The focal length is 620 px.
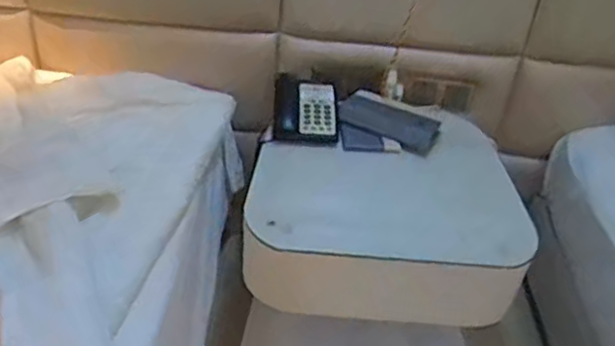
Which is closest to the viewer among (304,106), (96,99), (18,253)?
(18,253)

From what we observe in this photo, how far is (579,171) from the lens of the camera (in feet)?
4.897

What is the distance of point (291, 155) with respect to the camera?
137.5 cm

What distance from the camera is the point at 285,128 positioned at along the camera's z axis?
1.363 m

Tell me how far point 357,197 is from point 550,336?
0.560m

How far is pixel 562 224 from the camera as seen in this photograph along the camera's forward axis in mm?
1570

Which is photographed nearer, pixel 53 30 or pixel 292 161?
pixel 292 161

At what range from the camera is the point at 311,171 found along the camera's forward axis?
4.553ft

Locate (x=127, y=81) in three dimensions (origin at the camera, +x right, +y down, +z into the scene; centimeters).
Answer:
(-36.5, -18.6, 126.4)

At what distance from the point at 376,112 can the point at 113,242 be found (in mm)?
658

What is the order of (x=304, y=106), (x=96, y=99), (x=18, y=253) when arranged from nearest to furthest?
1. (x=18, y=253)
2. (x=96, y=99)
3. (x=304, y=106)

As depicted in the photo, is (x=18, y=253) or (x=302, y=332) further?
(x=302, y=332)

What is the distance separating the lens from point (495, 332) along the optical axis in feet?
4.615

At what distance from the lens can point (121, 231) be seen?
110.7cm

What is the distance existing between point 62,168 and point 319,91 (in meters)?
0.589

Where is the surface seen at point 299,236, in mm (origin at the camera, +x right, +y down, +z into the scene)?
(-19, 143, 1400)

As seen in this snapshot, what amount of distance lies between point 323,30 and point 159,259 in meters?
0.645

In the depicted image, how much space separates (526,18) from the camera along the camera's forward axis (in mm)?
1636

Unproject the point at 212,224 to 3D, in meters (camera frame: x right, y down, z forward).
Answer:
(-0.219, 0.120, 1.447)

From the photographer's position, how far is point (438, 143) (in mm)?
1393

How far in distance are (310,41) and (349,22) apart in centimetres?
12.3

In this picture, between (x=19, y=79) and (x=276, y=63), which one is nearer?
(x=19, y=79)

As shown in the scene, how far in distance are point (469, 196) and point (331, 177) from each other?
303 millimetres
